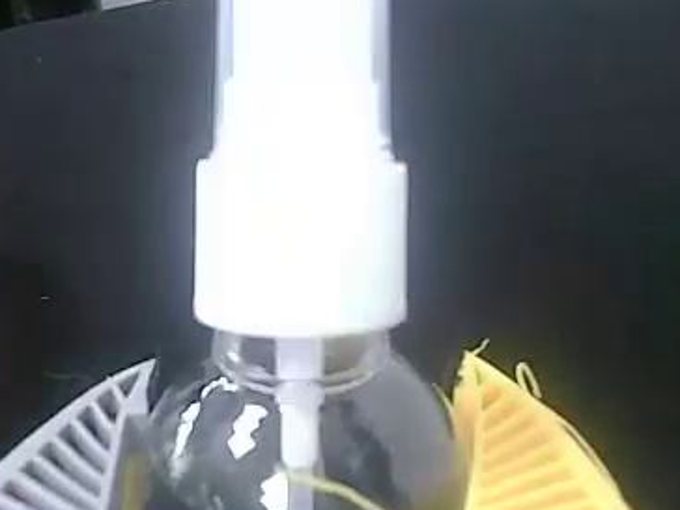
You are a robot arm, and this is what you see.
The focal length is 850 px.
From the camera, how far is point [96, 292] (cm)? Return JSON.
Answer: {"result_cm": 32.7}
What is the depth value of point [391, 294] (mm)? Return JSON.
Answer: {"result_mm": 104}
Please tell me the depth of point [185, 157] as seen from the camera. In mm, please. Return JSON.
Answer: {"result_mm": 401}
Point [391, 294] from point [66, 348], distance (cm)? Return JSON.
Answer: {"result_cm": 22.6}
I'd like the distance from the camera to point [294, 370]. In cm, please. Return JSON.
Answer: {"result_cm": 10.4}
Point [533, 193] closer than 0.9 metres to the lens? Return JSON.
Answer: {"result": true}
